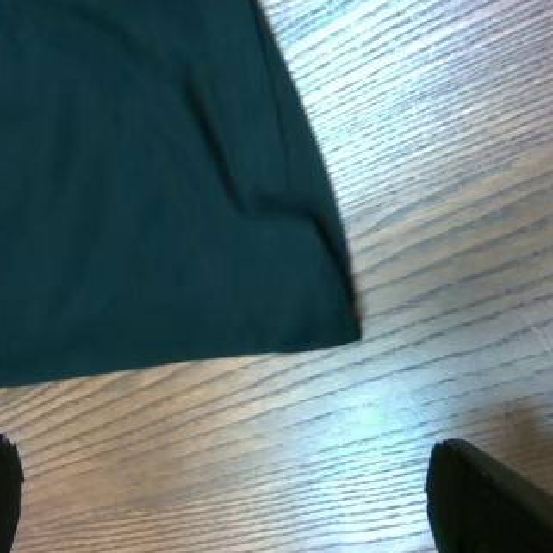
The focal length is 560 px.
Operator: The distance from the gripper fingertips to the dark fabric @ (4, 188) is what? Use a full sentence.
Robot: Distance from the claw tips to the dark fabric @ (4, 188) is estimated at 247 millimeters.
